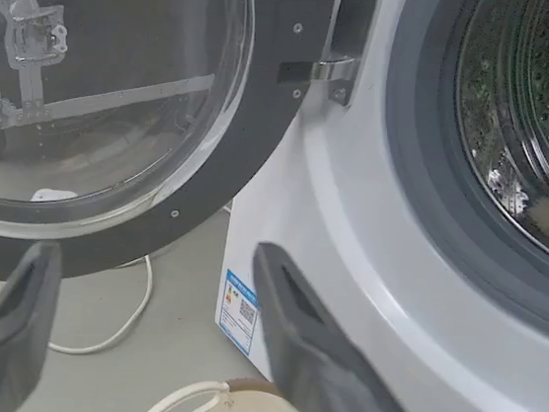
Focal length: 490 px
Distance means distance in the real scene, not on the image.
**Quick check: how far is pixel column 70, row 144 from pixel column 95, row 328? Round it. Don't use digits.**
nineteen inches

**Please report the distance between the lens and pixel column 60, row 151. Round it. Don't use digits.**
twelve inches

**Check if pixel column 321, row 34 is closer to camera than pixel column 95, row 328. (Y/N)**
Y

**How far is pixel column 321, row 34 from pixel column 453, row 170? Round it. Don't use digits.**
six inches

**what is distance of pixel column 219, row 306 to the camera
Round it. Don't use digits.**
twenty-eight inches

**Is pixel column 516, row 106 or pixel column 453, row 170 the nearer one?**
pixel column 453, row 170

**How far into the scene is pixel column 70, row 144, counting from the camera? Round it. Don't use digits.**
twelve inches

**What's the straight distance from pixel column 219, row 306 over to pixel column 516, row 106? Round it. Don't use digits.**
nineteen inches

